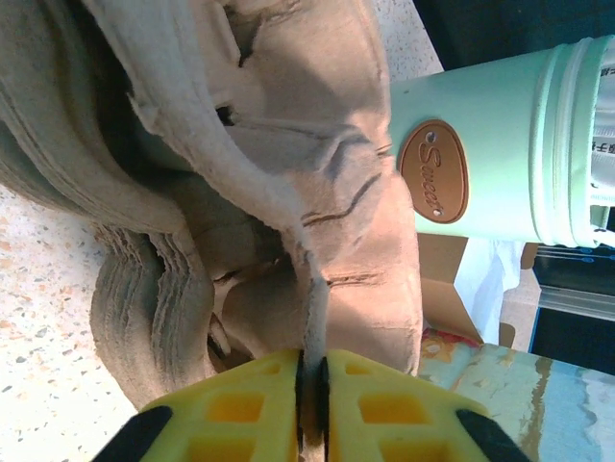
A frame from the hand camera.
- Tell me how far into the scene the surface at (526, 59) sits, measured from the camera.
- Around 7.2 inches.
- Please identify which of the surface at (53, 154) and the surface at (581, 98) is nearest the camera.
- The surface at (53, 154), it seems.
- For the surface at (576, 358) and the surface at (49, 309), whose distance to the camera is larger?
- That would be the surface at (576, 358).
